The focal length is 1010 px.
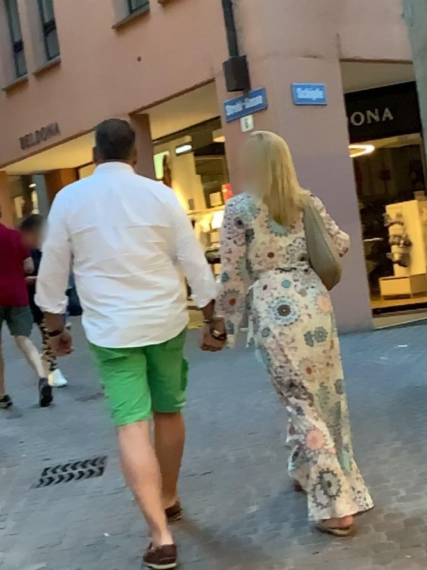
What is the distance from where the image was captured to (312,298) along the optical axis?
414 centimetres

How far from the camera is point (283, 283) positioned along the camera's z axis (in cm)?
416

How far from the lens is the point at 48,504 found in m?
5.06

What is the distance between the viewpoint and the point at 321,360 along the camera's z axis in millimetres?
4142

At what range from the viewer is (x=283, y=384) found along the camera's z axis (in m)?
4.15

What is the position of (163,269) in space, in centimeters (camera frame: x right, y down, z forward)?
(-19, -6, 402)

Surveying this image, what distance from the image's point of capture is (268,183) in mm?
4183

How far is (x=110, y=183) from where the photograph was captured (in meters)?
4.07

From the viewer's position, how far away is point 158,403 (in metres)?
4.12

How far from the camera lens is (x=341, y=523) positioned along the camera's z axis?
13.0 ft

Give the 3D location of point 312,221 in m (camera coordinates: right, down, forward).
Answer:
(0.41, -0.27, 4.22)
